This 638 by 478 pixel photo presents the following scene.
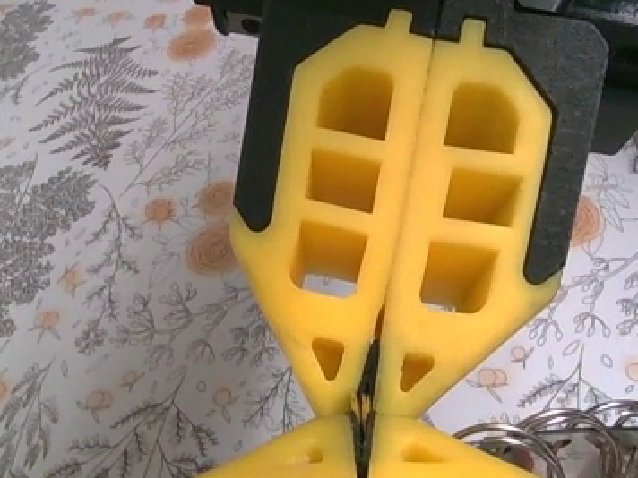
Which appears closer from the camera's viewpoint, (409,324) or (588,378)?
(409,324)

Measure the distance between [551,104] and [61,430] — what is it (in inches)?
13.18

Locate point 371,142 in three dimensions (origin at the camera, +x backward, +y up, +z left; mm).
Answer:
(-103, 14, -8)

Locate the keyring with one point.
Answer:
(601, 455)

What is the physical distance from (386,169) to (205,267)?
0.32m

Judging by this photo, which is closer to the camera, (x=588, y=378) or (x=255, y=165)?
(x=255, y=165)

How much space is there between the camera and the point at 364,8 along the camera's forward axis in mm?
105

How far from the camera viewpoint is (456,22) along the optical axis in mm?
102

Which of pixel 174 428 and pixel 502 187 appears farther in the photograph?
pixel 174 428

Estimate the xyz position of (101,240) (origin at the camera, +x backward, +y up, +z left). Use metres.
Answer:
(-0.445, -0.001, 0.137)

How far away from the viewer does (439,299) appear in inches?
4.62

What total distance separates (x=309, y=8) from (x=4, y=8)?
651 millimetres

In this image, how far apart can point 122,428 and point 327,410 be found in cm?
28.6

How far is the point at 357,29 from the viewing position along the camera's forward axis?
10.4 centimetres

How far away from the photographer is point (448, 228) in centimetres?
10.2

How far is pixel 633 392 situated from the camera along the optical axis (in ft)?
1.05

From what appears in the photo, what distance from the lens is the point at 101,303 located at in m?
0.41

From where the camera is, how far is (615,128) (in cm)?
14.9
